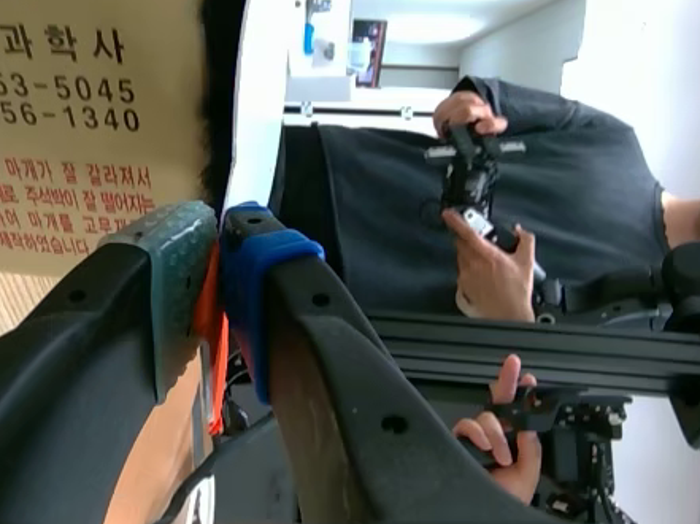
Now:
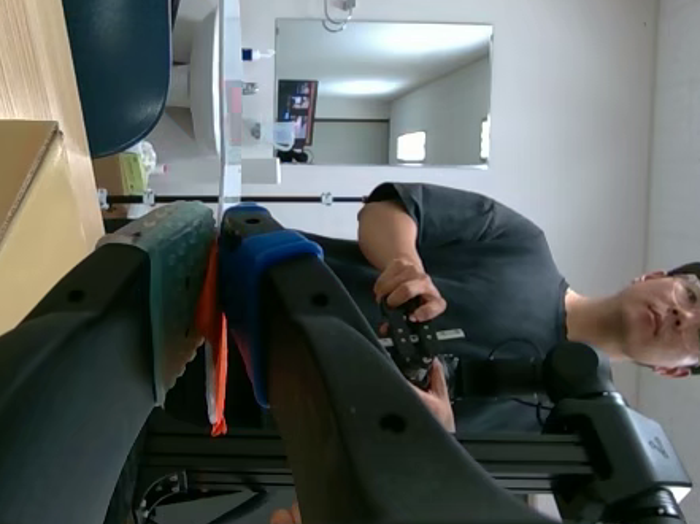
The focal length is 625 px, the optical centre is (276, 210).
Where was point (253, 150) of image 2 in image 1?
[325, 69]
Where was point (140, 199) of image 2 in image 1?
hidden
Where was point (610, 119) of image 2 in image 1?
out of view
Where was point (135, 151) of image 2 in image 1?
hidden
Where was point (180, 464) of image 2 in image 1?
hidden
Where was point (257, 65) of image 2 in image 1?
out of view
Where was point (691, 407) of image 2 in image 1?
out of view
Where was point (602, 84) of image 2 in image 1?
out of view
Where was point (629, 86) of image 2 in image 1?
out of view
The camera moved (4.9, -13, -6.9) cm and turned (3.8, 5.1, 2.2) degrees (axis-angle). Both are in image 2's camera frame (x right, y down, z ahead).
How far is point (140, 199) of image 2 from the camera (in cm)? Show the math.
In image 1: hidden, so can't triangulate
Estimated depth ≈ 185.1 cm
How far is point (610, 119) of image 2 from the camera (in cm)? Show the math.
In image 1: out of view, so can't triangulate
Estimated depth ≈ 252.5 cm
